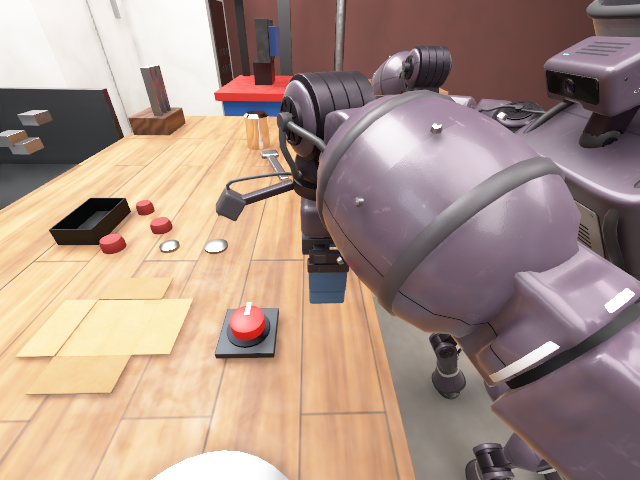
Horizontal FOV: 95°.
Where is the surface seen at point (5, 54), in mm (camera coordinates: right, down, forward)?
(-2358, -1391, 2203)

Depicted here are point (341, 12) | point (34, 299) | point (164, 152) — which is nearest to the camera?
point (34, 299)

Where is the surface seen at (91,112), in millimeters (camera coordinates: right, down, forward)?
(-1037, -579, 1334)

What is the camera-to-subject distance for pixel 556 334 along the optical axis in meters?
0.12

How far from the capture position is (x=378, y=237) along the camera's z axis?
0.15 m

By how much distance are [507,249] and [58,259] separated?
85.9 cm

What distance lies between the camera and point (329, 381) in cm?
44.4

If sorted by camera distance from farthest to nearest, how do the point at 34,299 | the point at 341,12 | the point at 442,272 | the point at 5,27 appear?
the point at 341,12 > the point at 5,27 > the point at 34,299 > the point at 442,272

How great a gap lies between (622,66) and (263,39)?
211.1 cm

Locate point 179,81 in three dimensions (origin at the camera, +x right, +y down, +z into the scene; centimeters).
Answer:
(-165.6, -186.8, 346.4)

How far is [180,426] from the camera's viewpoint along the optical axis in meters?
0.39

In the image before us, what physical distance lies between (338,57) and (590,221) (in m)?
3.87

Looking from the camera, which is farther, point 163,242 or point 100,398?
point 163,242

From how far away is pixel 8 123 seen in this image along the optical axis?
135.0cm

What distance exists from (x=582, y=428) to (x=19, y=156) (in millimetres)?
2113

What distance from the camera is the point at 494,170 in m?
0.13

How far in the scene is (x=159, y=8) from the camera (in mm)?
3068

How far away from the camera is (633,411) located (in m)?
0.10

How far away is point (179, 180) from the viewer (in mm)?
1011

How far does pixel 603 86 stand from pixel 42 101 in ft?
6.20

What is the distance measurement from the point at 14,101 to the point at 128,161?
695mm

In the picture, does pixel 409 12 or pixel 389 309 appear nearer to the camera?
pixel 389 309

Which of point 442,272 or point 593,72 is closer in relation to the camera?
point 442,272
